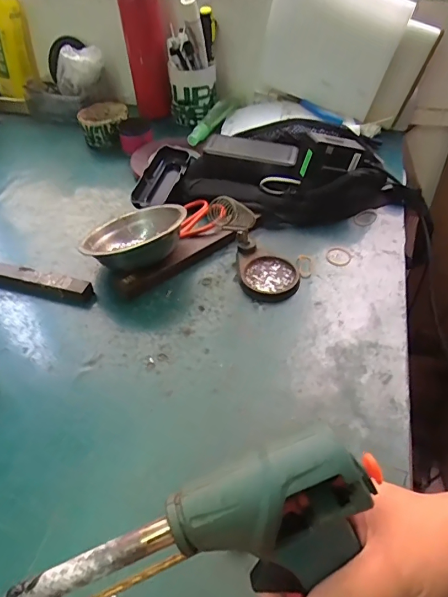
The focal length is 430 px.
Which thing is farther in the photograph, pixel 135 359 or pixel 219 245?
pixel 219 245

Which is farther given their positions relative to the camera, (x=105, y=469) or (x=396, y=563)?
(x=105, y=469)

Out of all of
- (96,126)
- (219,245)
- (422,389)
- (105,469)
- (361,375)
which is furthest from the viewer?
(422,389)

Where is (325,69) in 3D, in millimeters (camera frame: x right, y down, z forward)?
(165, -373, 699)

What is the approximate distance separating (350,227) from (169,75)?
1.320 feet

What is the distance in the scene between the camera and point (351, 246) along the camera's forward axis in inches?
21.11

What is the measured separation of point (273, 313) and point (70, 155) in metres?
0.472

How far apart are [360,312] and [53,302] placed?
13.38 inches

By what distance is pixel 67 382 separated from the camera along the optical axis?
1.354 ft

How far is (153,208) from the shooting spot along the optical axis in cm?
54.7

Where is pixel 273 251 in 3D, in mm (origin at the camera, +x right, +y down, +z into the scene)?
(61, -57, 523)

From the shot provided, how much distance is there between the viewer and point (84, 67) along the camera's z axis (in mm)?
735

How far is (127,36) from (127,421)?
0.616 m

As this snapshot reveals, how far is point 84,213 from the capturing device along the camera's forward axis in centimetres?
60.2

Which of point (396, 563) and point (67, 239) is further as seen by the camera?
point (67, 239)

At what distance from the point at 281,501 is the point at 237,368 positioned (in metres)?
0.234

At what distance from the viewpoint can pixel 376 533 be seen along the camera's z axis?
214 millimetres

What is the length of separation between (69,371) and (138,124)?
45.6cm

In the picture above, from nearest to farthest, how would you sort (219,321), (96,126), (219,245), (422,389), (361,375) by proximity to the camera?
1. (361,375)
2. (219,321)
3. (219,245)
4. (96,126)
5. (422,389)

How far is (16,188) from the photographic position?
65.4cm

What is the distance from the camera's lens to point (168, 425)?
1.245 ft

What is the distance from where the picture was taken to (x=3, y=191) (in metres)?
0.662

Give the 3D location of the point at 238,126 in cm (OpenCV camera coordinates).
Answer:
(2.4, -27.8, 69.3)
